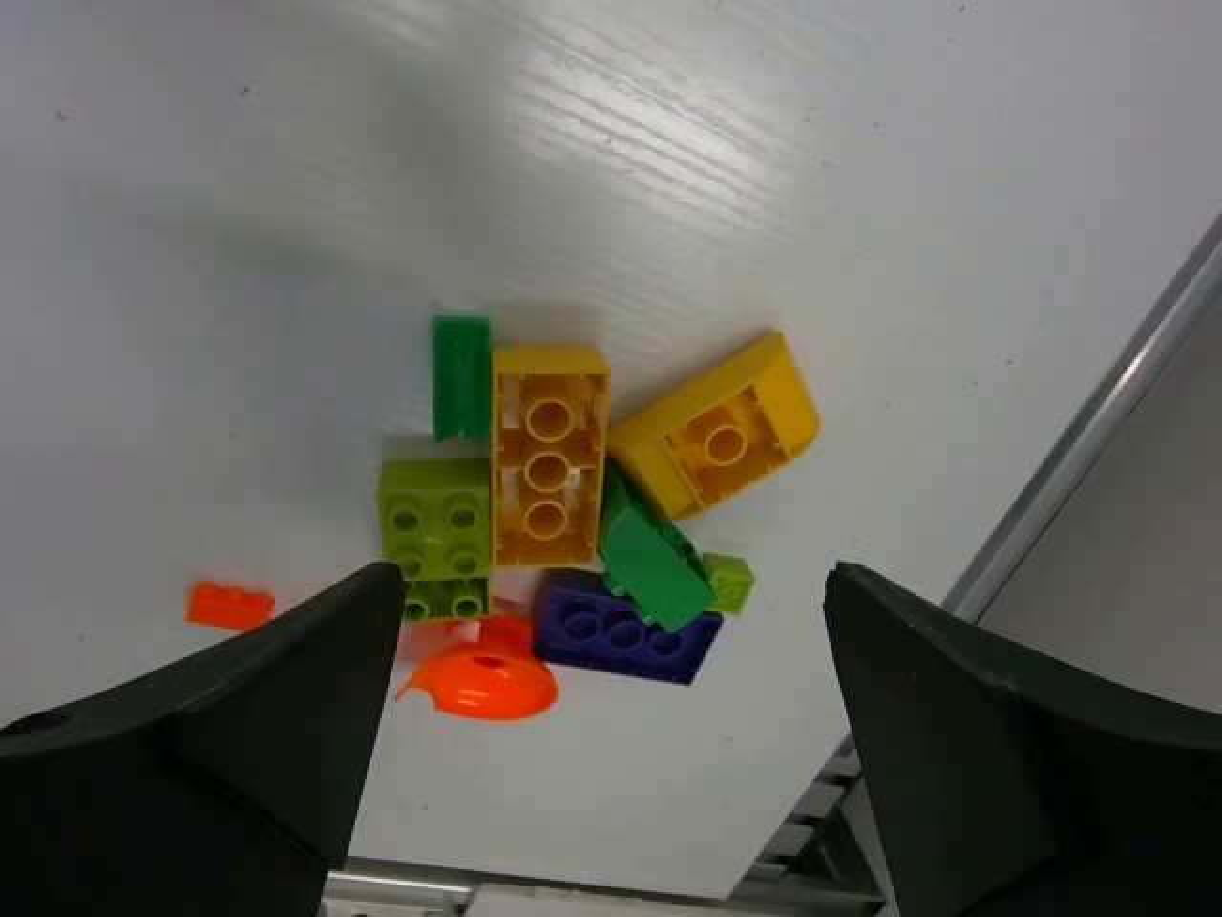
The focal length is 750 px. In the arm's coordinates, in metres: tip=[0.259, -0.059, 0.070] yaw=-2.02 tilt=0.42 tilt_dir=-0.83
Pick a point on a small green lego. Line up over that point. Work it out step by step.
Small green lego: pixel (461, 335)
Spot straight below the gripper: (570, 435)
Offset right in the picture ≈ -0.028 m
Offset up in the picture ≈ 0.026 m
Picture right, in the arm's axes = (cos(yaw), sin(yaw)) = (cos(-2.02), sin(-2.02)) = (-0.434, -0.901)
Picture up, in the arm's axes = (-sin(yaw), cos(yaw)) = (0.901, -0.434)
Move = offset right × picture right + offset up × picture up = -0.028 × (-0.434, -0.901) + 0.026 × (0.901, -0.434) = (0.036, 0.014) m
New position = tip + move = (0.259, -0.059) + (0.036, 0.014) = (0.295, -0.045) m
Length of the move = √(0.036² + 0.014²) = 0.039 m
Lined up already (within 0.02 m)? 0.039 ≥ 0.02, so no
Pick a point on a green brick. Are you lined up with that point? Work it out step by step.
Green brick: pixel (732, 577)
Spot straight below the gripper: (570, 435)
Offset right in the picture ≈ 0.052 m
Offset up in the picture ≈ -0.060 m
Picture right, in the arm's axes = (cos(yaw), sin(yaw)) = (cos(-2.02), sin(-2.02)) = (-0.434, -0.901)
Picture up, in the arm's axes = (-sin(yaw), cos(yaw)) = (0.901, -0.434)
Move = offset right × picture right + offset up × picture up = 0.052 × (-0.434, -0.901) + (-0.060) × (0.901, -0.434) = (-0.077, -0.021) m
New position = tip + move = (0.259, -0.059) + (-0.077, -0.021) = (0.182, -0.080) m
Length of the move = √((-0.077)² + (-0.021)²) = 0.080 m
Lined up (within 0.02 m)? 0.080 ≥ 0.02, so no
